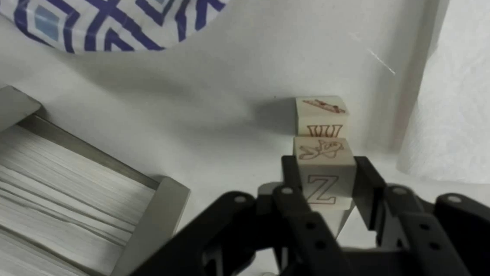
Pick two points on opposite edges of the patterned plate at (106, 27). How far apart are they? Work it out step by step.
Physical span: about 9.5 cm
Edge pixels: (10, 20), (212, 20)
Apparent span = 212 - 10 = 202 px
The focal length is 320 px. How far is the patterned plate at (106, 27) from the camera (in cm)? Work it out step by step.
Distance from the camera = focal length * physical span / apparent span = 320 * 9.5 / 202 = 15.0 cm
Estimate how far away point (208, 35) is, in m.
0.190
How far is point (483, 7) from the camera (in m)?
0.169
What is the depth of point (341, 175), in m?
0.158
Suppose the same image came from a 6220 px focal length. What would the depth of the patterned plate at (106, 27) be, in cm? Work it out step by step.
Distance from the camera = focal length * physical span / apparent span = 6220 * 9.5 / 202 = 292.5 cm
